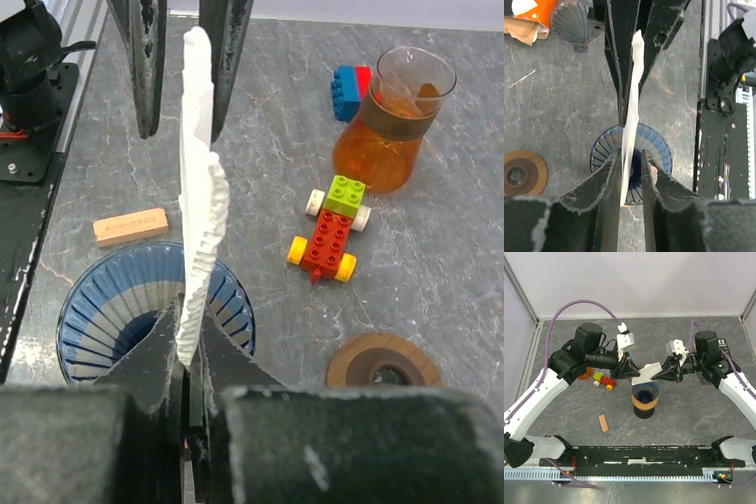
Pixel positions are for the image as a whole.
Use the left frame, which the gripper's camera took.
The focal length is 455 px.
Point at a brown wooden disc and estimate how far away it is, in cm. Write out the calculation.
Position in the image: (383, 362)
Edge pixels: (330, 359), (429, 358)
Size in the image = √((429 − 330)² + (359 − 358)²) = 99 px
Physical size ≈ 8.7 cm
Depth = focal length × physical size ÷ size in the image = 455 × 8.7 ÷ 99 = 40.0 cm
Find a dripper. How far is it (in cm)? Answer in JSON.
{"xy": [118, 304], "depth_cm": 24.5}
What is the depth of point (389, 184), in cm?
49.2
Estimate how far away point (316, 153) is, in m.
0.532
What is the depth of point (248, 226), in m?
0.481
